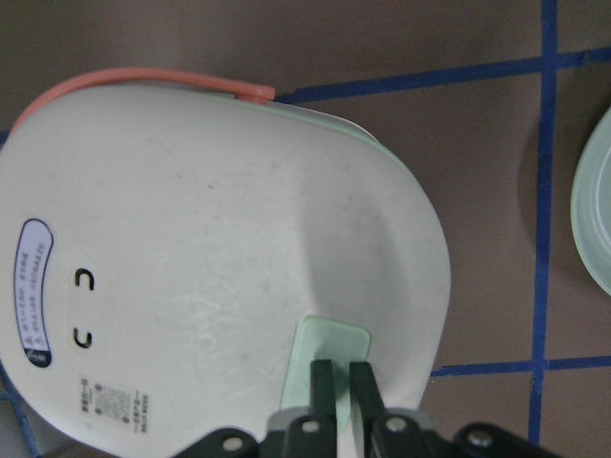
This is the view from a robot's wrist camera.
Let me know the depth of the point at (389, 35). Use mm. about 310 millimetres
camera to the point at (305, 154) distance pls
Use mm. about 168 millimetres
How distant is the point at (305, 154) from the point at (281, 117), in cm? about 2.1 centimetres
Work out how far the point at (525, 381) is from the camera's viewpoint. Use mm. about 377 millimetres
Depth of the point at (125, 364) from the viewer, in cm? about 17.6 centimetres
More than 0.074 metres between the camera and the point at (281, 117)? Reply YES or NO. YES
